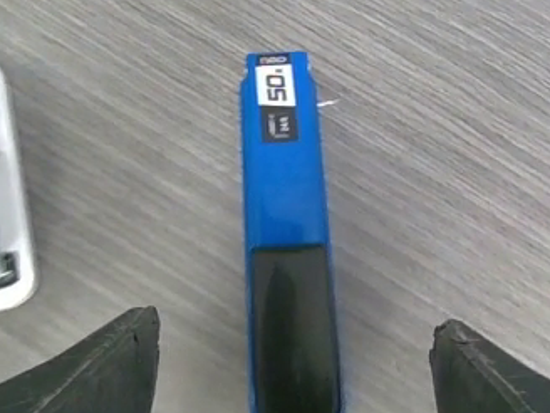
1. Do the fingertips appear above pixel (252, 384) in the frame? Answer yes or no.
Yes
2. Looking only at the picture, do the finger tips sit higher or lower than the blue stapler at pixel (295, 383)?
Higher
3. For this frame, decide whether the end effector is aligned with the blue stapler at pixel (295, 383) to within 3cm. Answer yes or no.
No
